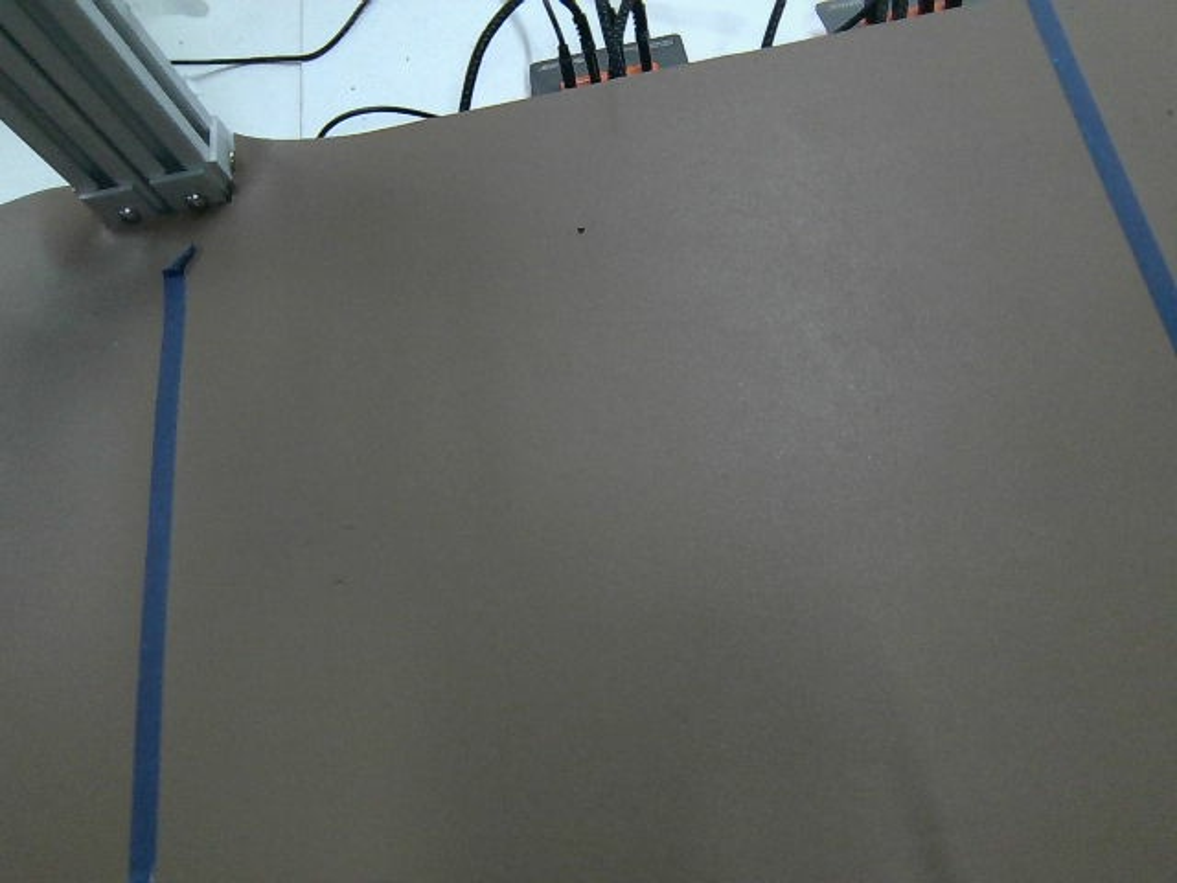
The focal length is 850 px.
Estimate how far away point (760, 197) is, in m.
0.361
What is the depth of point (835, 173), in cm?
36.0
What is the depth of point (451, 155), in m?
0.392
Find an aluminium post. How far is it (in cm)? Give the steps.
Location: (131, 131)
Edge pixels: (42, 159), (166, 59)
Span in pixels = sqrt((166 - 42)^2 + (159 - 59)^2) = 159 px
True span ≈ 6.9 cm
Distance from the camera = focal length * true span / span in pixels = 850 * 6.9 / 159 = 36.9 cm
